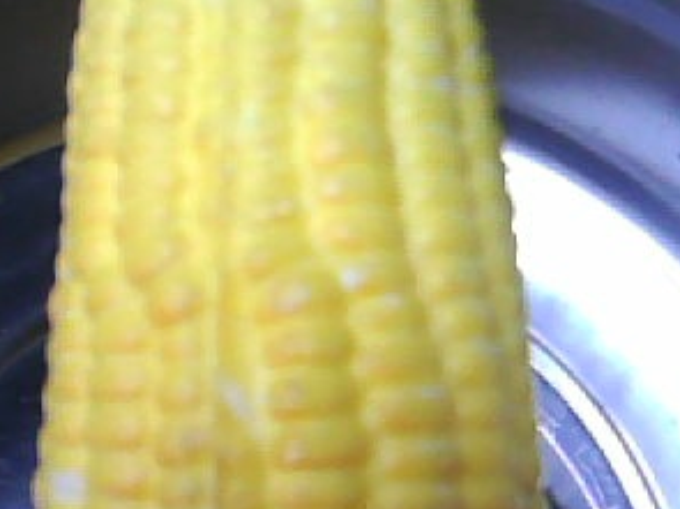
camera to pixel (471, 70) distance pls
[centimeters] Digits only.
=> 10.3
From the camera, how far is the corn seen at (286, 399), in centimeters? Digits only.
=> 8.4
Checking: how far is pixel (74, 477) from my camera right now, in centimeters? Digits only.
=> 8.8
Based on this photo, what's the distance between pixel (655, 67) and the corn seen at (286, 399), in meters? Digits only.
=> 0.104
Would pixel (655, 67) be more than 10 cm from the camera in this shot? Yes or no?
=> yes
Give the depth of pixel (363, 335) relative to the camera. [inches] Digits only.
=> 3.4
